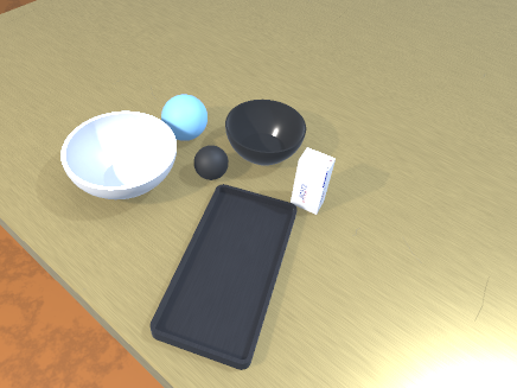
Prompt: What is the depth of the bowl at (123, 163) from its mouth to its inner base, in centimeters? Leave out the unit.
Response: 4.5

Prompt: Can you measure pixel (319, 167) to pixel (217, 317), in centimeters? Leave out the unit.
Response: 17.3

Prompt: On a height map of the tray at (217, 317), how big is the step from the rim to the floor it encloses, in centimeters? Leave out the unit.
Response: 0.9

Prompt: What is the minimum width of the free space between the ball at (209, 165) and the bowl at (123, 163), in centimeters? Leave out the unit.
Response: 2.3

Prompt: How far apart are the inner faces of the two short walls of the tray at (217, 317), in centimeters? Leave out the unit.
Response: 17.5

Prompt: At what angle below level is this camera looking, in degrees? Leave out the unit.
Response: 49

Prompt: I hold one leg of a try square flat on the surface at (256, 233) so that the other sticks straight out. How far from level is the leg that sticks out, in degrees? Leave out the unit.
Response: 90

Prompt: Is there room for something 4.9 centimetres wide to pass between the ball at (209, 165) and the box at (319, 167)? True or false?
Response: True

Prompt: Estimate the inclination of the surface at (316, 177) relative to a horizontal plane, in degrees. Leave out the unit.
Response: 90

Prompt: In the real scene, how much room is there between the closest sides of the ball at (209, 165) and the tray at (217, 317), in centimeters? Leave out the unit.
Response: 1.0

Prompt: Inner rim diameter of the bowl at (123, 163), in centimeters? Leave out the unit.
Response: 11.3

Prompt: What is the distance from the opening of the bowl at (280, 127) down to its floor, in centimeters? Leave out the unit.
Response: 3.8

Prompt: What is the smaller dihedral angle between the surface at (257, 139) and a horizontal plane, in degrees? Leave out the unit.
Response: 1

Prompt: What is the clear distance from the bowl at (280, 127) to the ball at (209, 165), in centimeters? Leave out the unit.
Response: 1.2

